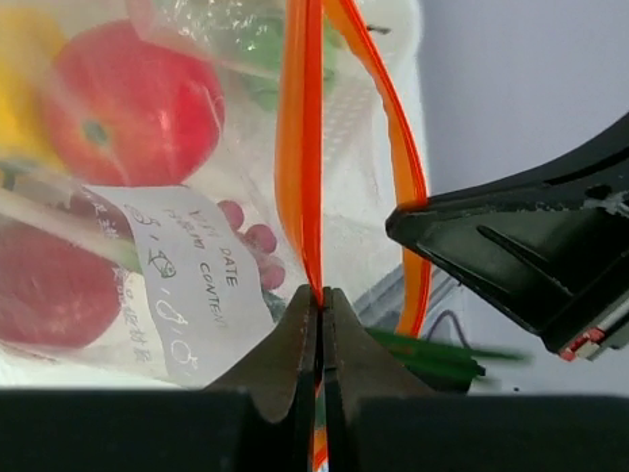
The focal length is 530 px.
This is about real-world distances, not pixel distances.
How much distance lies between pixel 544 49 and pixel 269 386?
715 mm

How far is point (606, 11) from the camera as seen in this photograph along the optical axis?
61.2 cm

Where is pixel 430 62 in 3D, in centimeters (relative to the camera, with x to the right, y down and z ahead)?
(17.2, -25.6, 76.9)

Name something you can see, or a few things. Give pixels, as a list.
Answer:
- red round fruit (126, 103)

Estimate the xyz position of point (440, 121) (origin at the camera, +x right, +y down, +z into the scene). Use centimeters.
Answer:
(19.2, -17.5, 79.5)

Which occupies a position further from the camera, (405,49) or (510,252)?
(405,49)

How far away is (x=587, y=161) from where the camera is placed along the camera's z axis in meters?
0.210

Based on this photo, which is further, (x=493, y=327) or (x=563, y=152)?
(x=493, y=327)

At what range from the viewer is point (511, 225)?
0.695ft

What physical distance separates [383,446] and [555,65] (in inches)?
29.27

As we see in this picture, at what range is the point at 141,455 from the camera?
3.1cm

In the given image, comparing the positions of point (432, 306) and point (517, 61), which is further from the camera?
point (432, 306)

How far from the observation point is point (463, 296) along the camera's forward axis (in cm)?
89.1

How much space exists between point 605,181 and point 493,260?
0.174 ft

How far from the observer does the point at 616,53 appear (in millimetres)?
623

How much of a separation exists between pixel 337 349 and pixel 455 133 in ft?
2.440

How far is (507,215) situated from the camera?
210mm

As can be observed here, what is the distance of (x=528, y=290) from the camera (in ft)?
0.743
